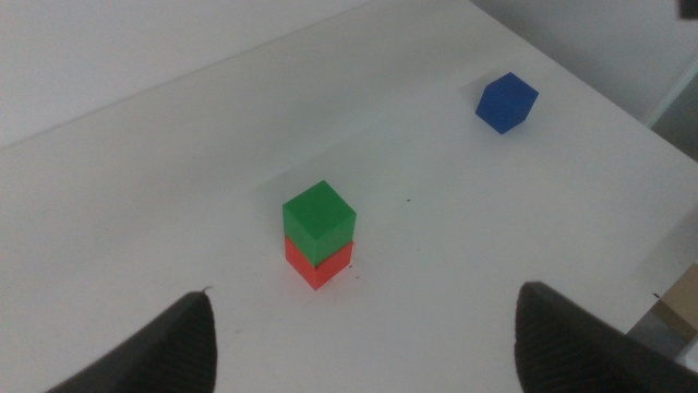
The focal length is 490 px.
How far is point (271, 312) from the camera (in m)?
0.507
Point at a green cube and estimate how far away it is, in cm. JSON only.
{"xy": [319, 214], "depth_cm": 44.9}
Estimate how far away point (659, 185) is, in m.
0.647
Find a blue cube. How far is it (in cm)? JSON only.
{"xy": [507, 99], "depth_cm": 63.9}
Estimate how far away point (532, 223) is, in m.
0.596
